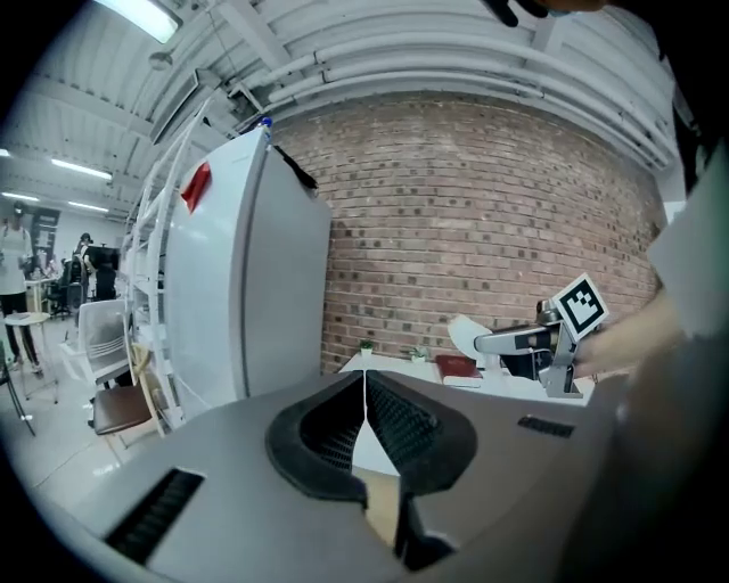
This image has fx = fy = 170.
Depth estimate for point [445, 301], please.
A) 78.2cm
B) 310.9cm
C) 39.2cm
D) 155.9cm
A

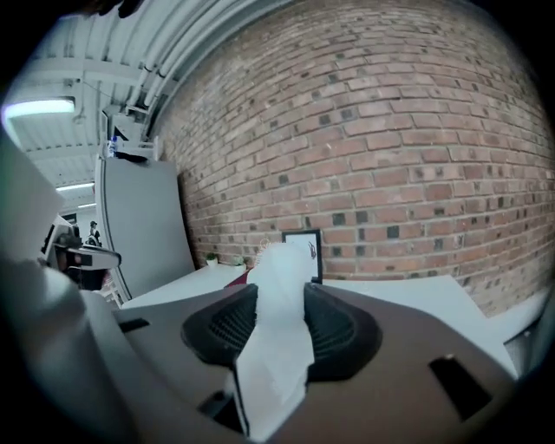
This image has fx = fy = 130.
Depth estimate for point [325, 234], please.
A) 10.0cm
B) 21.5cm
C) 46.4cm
C

